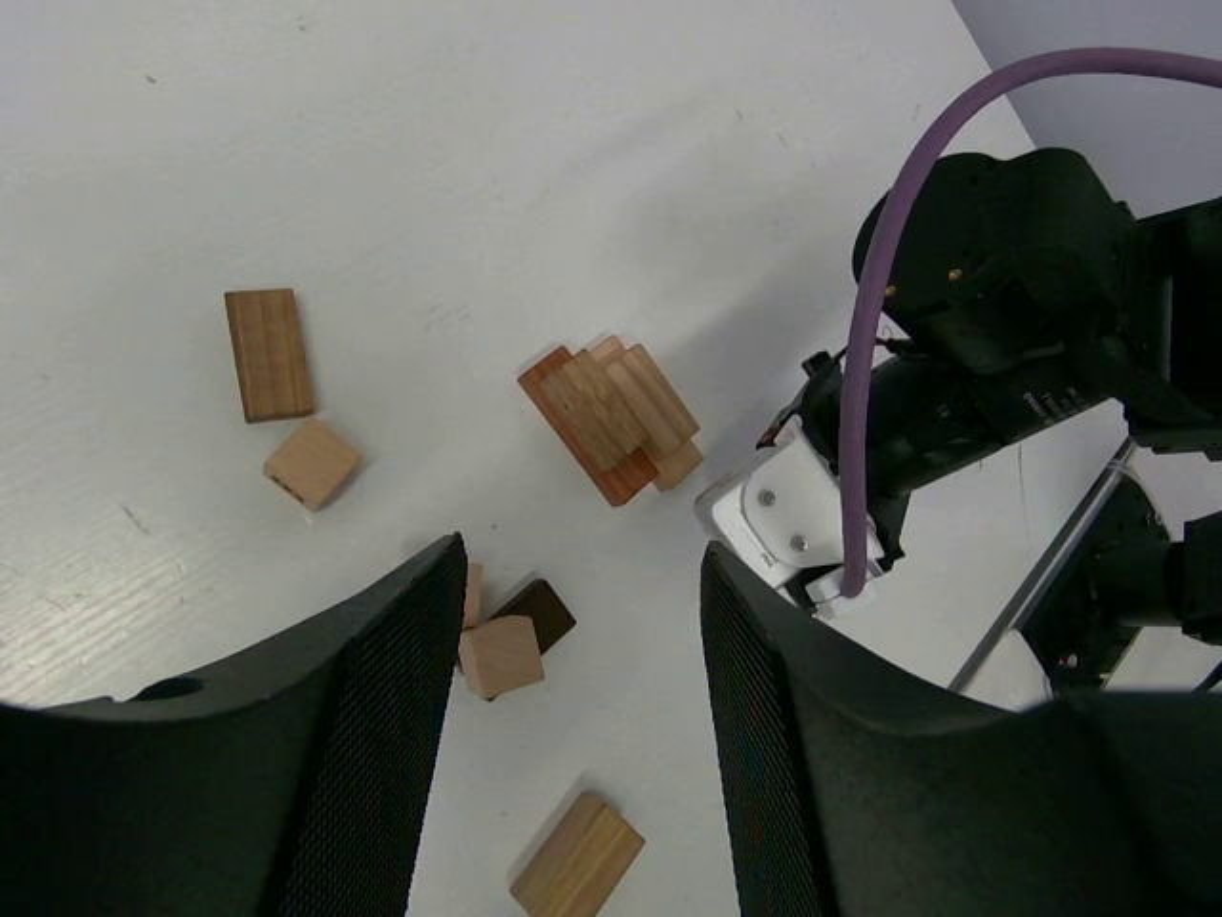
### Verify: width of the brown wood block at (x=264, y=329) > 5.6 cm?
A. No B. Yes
A

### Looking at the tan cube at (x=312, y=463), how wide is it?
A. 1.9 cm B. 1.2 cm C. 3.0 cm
C

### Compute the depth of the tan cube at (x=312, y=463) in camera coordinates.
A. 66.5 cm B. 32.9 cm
B

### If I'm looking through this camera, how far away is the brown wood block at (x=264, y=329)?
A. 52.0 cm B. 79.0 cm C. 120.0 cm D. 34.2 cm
D

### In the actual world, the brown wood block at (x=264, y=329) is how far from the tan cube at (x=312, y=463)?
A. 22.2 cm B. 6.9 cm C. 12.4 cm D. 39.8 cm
B

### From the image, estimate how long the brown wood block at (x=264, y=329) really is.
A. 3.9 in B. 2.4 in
B

